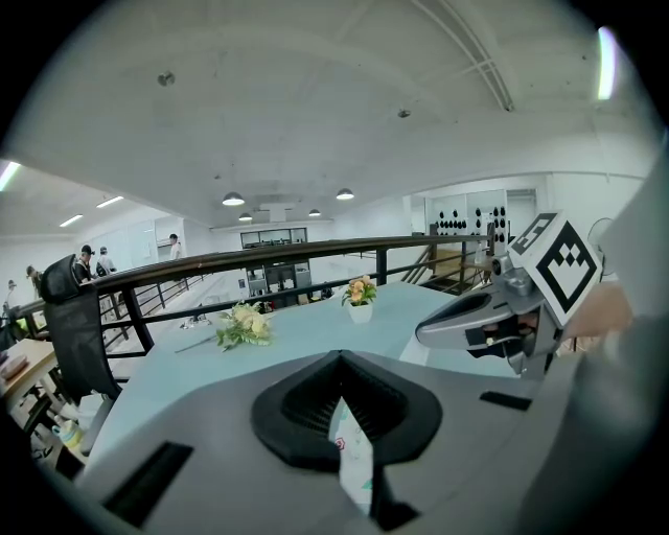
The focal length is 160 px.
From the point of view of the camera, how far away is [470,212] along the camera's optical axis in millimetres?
3734

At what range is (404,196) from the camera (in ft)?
13.989

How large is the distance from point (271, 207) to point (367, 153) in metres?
3.855

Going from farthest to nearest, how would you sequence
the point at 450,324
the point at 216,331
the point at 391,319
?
1. the point at 391,319
2. the point at 216,331
3. the point at 450,324

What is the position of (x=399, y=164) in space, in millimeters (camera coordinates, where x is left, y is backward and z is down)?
(-1555, -3400, -2668)

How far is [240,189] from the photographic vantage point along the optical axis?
170.89 inches

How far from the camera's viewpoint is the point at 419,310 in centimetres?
53.7

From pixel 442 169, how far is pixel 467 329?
13.229ft

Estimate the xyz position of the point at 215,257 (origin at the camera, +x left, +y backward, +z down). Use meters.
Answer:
(0.512, -0.565, -0.053)

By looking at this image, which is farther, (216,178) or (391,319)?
(216,178)

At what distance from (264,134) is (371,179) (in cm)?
314.7

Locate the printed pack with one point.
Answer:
[351,460]

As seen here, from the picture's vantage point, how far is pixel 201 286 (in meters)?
3.558

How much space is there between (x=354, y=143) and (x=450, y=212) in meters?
3.685

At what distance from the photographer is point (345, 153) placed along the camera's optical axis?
143.54 inches

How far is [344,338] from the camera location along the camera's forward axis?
1.373 feet

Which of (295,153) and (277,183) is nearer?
(295,153)

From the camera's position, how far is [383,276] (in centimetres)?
100.1
